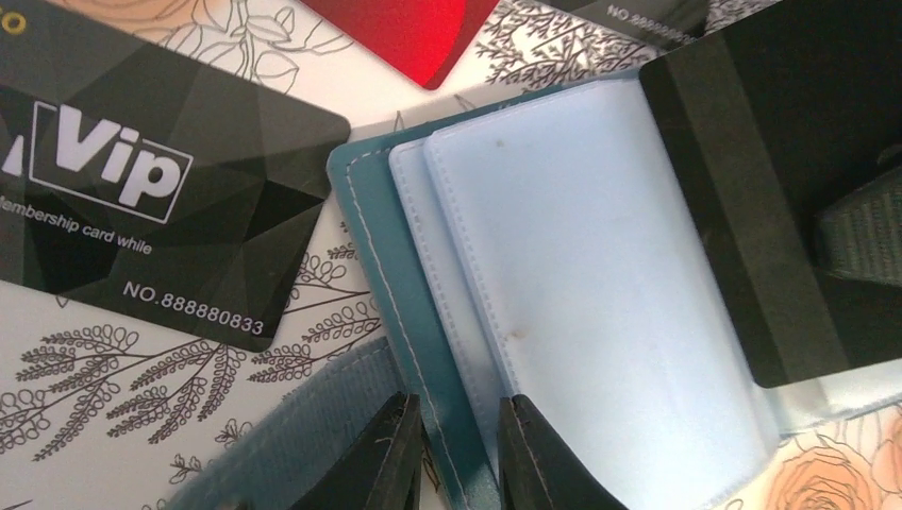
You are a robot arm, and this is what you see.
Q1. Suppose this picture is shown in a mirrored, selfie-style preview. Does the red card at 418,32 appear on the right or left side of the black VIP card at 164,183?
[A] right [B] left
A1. B

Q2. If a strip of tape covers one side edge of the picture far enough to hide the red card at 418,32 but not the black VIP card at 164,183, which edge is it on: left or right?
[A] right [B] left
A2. A

